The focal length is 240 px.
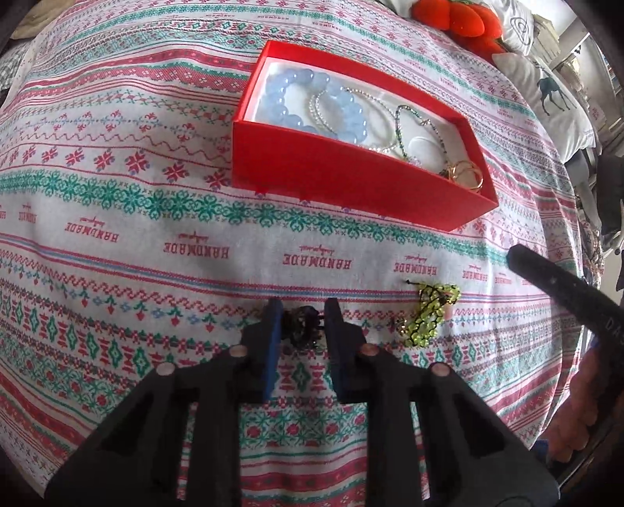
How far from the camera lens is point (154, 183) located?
12.2 centimetres

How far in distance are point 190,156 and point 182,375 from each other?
0.416 ft

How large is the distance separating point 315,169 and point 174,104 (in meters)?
0.12

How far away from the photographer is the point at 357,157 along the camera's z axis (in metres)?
0.11

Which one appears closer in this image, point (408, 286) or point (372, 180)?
point (372, 180)

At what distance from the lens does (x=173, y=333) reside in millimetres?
102

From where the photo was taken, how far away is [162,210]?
120 millimetres

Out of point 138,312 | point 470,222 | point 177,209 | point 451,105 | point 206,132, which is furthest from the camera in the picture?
point 451,105

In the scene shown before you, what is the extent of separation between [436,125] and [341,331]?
17.6 centimetres

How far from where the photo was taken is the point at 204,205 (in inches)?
4.97

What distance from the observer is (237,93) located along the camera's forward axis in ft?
0.53

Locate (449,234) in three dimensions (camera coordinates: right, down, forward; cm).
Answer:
(12.4, -0.9, 17.4)

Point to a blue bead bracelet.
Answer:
[312,105]

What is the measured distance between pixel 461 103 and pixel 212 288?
408 millimetres

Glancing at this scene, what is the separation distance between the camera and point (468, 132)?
150 mm

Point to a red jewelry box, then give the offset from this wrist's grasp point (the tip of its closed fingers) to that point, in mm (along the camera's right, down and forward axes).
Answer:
(343, 183), offset (23, -69, -3)

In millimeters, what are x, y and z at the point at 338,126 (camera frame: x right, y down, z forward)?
(21, -68, 125)

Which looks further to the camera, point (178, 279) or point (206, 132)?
point (206, 132)

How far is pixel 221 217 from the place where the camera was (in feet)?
0.42
